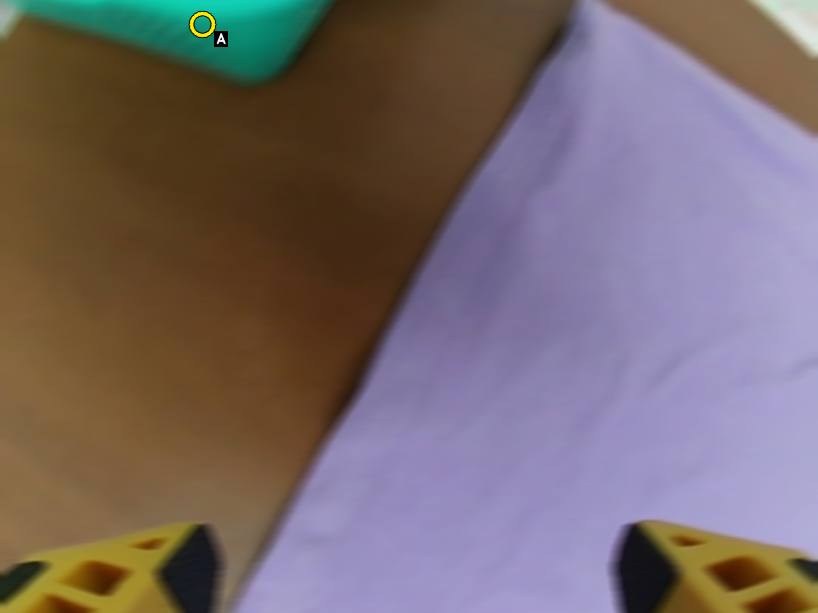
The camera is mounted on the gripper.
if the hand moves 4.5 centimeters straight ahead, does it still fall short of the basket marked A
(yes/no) yes
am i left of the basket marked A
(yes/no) no
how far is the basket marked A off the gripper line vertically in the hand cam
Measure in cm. up: 9.6
